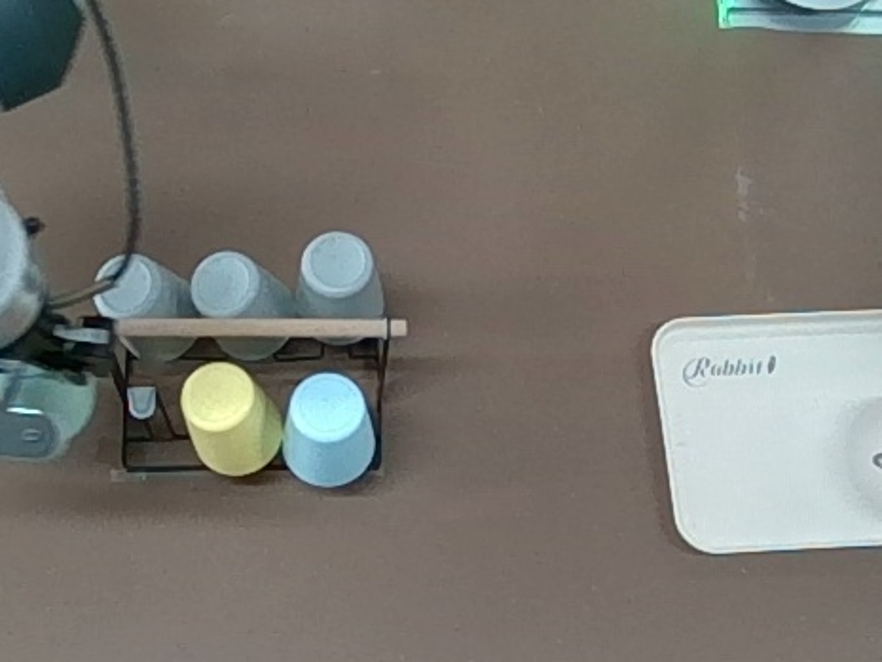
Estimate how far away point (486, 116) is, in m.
1.22
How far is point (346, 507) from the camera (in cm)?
109.5
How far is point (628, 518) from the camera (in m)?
1.09
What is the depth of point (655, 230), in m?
1.19
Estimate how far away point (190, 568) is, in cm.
108.0
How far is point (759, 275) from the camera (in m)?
1.17
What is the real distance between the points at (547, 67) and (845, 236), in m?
0.33
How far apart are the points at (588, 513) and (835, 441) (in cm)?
23.5
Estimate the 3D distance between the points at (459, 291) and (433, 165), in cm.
13.5
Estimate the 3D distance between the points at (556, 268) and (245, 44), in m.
0.38
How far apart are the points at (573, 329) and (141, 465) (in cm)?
41.8
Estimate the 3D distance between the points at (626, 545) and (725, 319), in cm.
23.7
